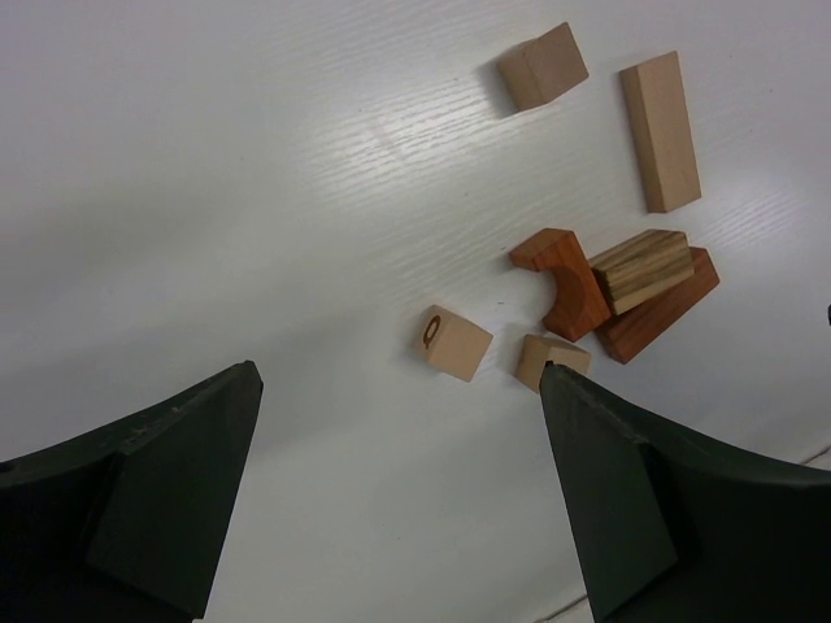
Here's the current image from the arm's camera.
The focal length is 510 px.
Query: In relation to the light tan wooden block at pixel [451, 343], is the reddish-brown arch block at pixel [581, 310] right or left in the image?
Result: right
Query: Determine whether the tan cube at pixel [543, 68] must move left or right to become horizontally centred in the image.
Result: left
Query: The tan cube at pixel [543, 68] won't move. To reach it, does the reddish-brown arch block at pixel [581, 310] go up or down in the image?
Result: up
